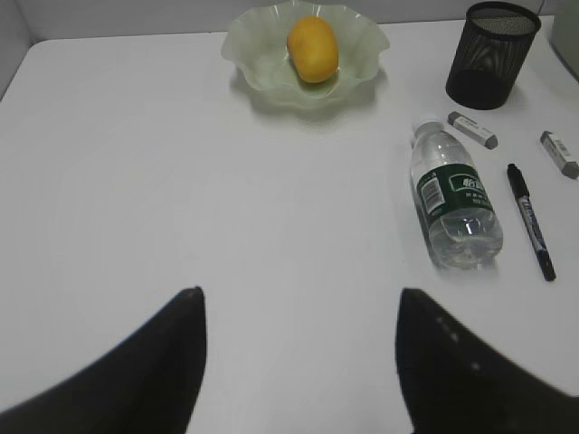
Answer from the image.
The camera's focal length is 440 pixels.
Across, is the smooth oval yellow-orange mango @ (312,45) bigger than 3 inches? Return a boolean.
Answer: False
